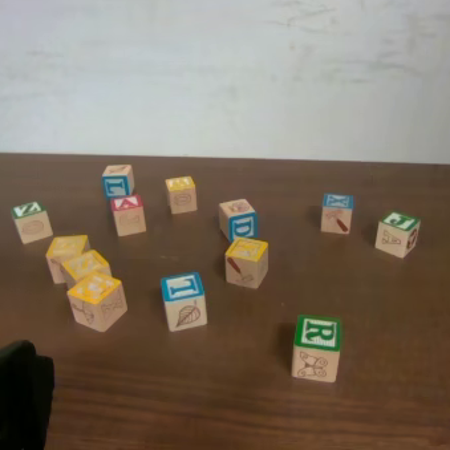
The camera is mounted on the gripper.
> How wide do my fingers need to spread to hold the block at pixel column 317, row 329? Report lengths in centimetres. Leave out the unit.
2.9
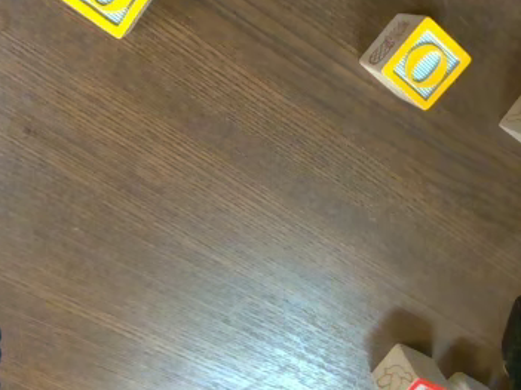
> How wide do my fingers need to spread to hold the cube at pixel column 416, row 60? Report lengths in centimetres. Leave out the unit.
4.1
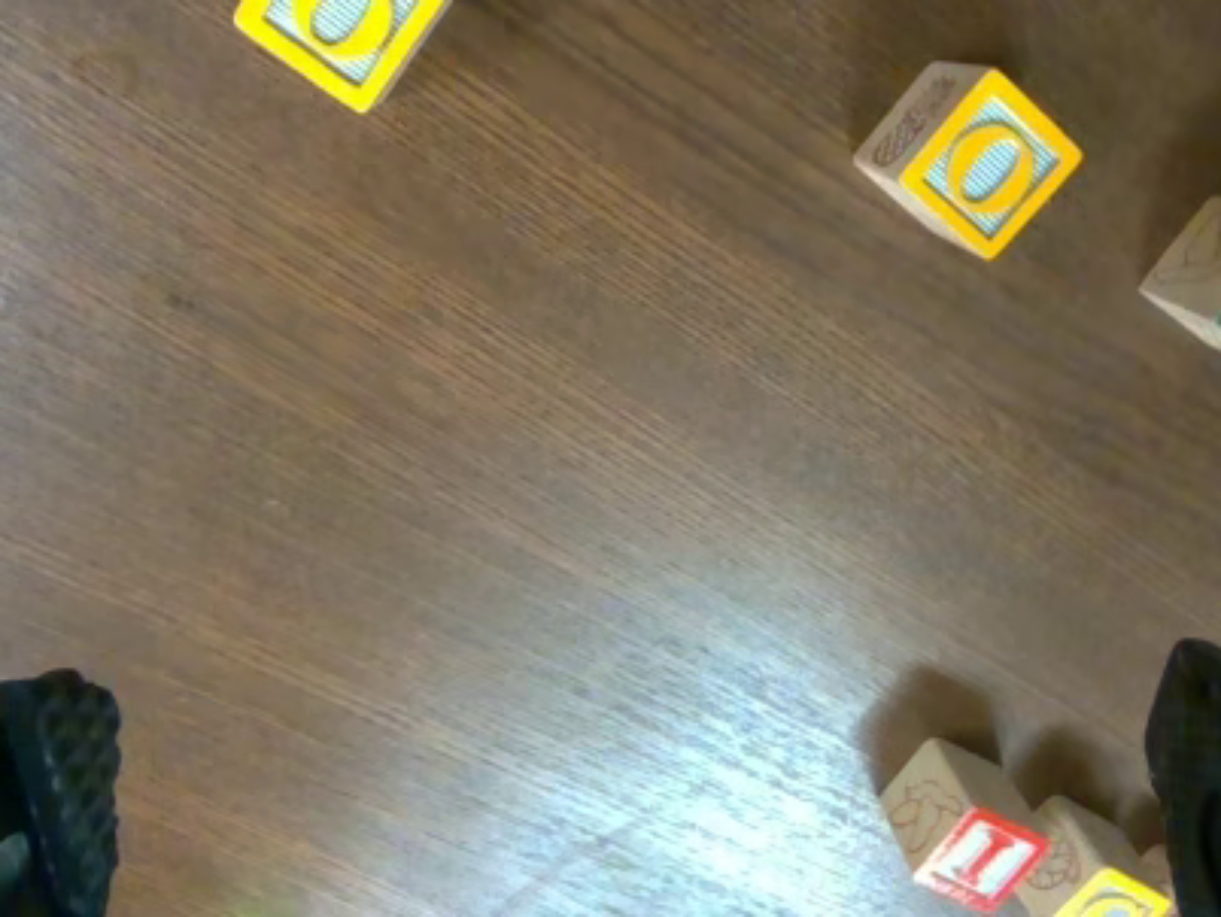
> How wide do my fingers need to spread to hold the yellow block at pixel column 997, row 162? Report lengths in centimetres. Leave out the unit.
3.0
